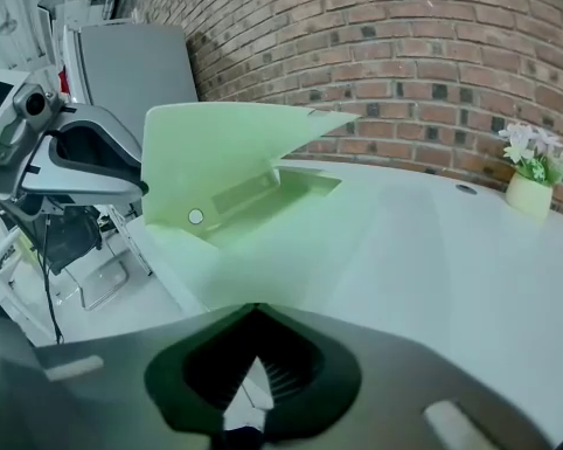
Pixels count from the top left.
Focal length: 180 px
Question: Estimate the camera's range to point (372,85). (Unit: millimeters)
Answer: 416 mm.

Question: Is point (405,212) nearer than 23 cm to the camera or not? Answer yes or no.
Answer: No.

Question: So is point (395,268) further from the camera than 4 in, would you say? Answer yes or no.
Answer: Yes.

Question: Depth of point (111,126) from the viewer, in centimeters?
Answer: 9.5 cm.

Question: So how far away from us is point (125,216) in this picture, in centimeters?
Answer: 57.6 cm.

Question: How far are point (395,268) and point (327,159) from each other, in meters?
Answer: 0.515 m.

